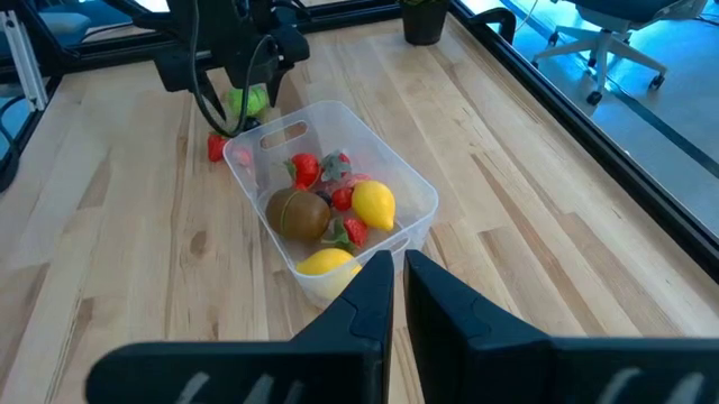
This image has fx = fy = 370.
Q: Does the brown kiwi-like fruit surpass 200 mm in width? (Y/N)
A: N
